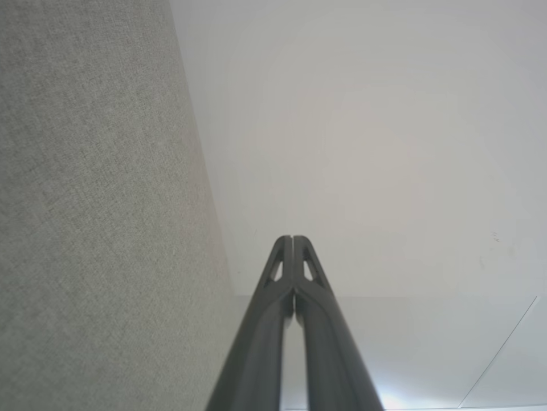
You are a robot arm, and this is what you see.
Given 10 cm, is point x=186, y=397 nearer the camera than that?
no

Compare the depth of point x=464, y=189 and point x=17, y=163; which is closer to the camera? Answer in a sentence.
Point x=17, y=163 is closer.

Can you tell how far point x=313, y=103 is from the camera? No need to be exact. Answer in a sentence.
Its depth is about 48 cm.

